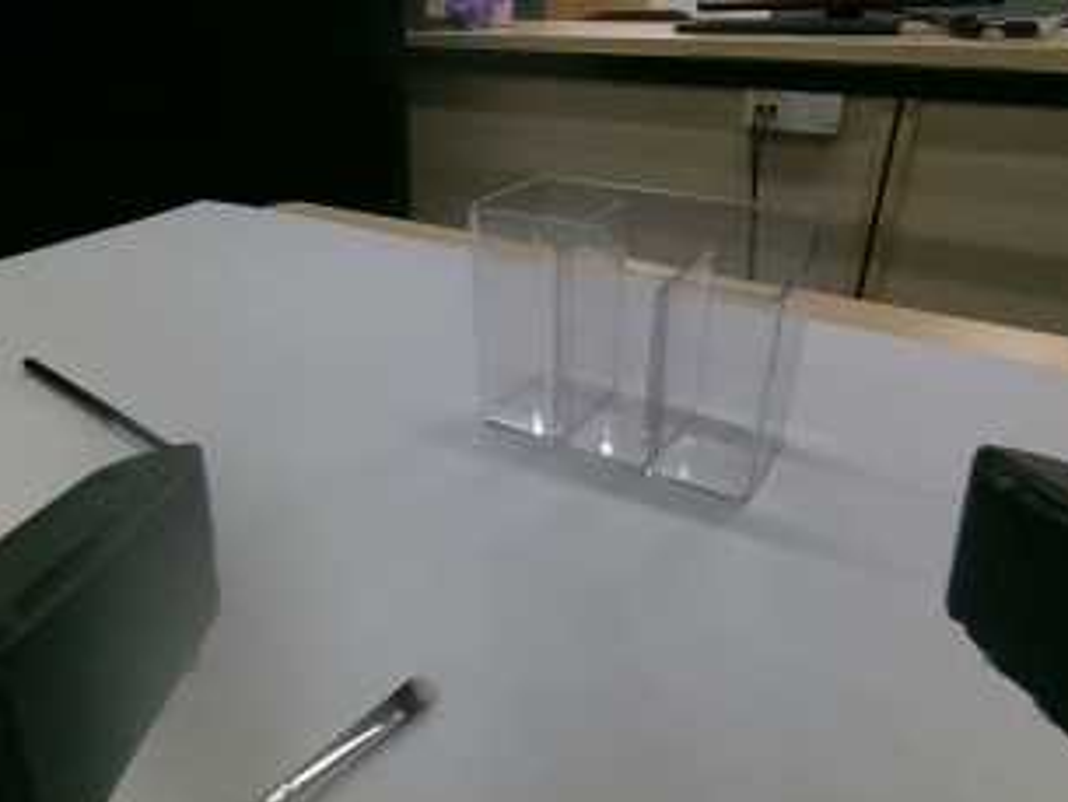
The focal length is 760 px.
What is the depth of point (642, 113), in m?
1.535
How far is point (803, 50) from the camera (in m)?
1.280
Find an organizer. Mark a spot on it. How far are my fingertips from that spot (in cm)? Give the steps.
Where the fingertips would meet: at (573, 463), depth ≈ 11.2 cm
Organizer: at (642, 285), depth ≈ 27.5 cm
Ahead = object depth - fingertip depth = 27.5 - 11.2 = 16.3 cm
Right of the fingertips ≈ 3.8 cm
Down from the fingertips ≈ -5.5 cm
Distance = √(ahead² + right² + down²) = √(16.3² + 3.8² + (-5.5)²) = 17.6 cm
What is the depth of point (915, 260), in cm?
142.7
